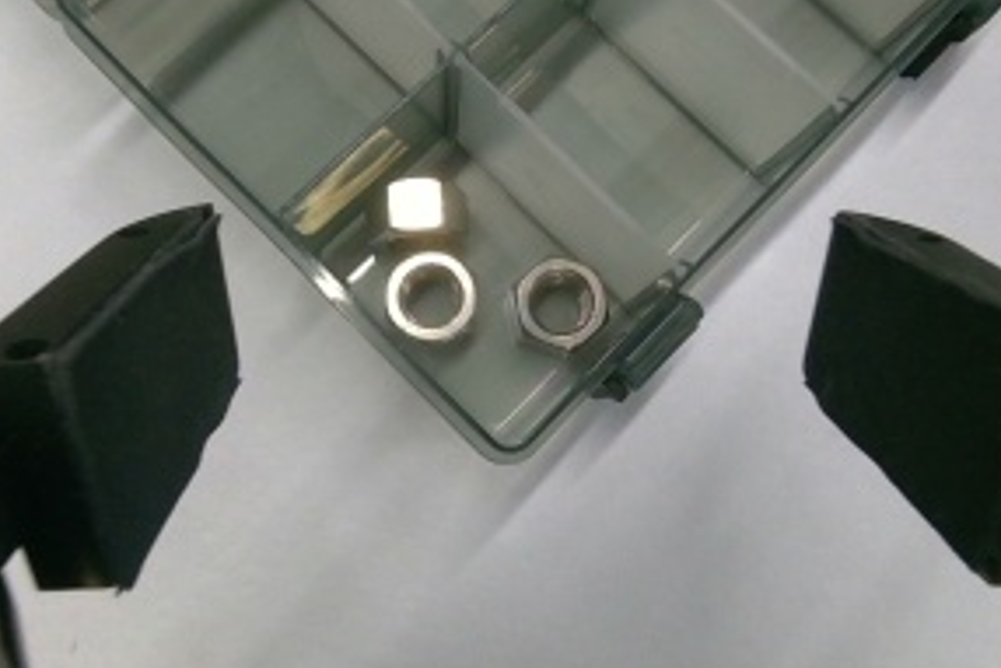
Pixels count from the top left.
> Determine the physical width of the steel nut at (421, 211).
a. 1.3 inches
b. 0.6 inches
b. 0.6 inches
> Compute the real length of the steel nut at (421, 211).
a. 0.5 inches
b. 0.9 inches
b. 0.9 inches
> Tell me how far into the scene the steel nut at (421, 211) sits, measured from the camera.
a. 11.5 inches
b. 19.2 inches
c. 32.2 inches
d. 6.9 inches
d. 6.9 inches
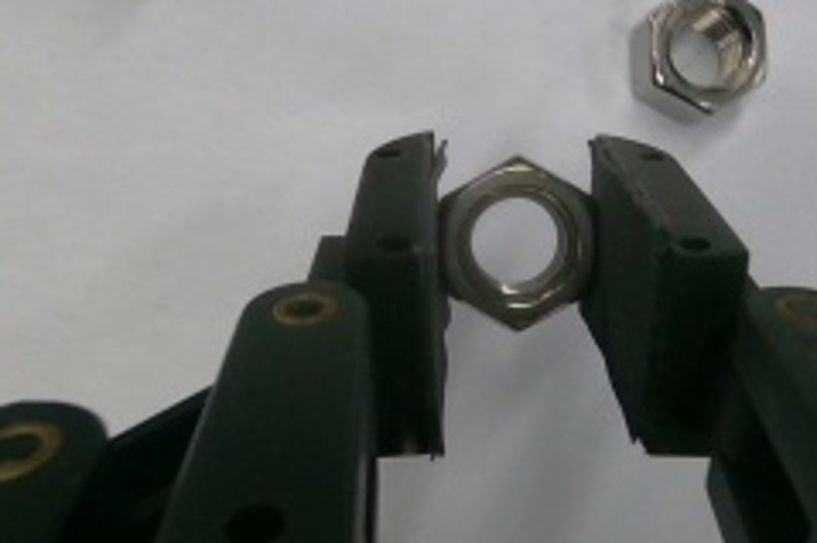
> Determine the physical width of the nut at (705, 11).
a. 0.5 inches
b. 0.2 inches
c. 1.0 inches
c. 1.0 inches
> Tell me how far into the scene the nut at (705, 11) sits, measured from the camera.
a. 5.1 inches
b. 3.3 inches
a. 5.1 inches
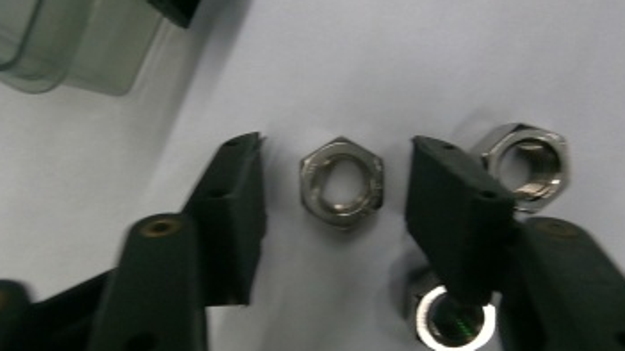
> Tell me how far into the scene the nut at (342, 216) sits, measured from the camera.
a. 3.8 inches
b. 1.8 inches
a. 3.8 inches
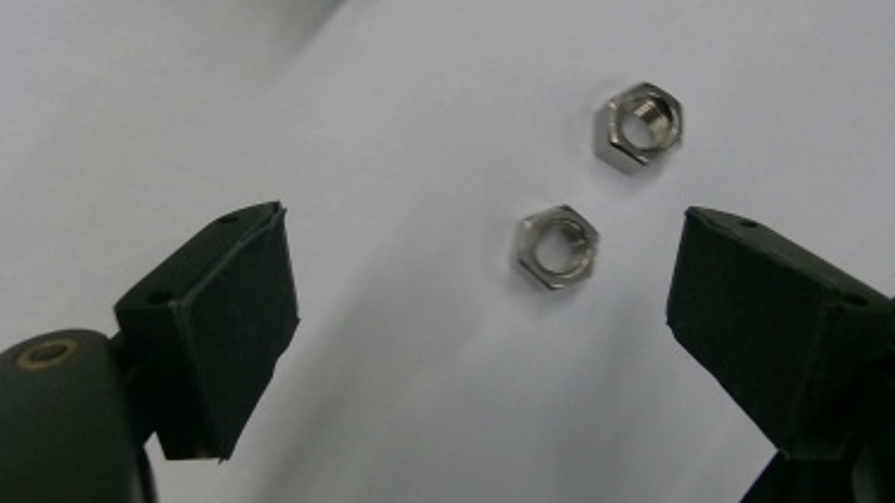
> Tell me how far into the scene the nut at (639, 119) sits, measured from the camera.
a. 4.0 inches
b. 8.4 inches
c. 5.8 inches
d. 2.8 inches
c. 5.8 inches
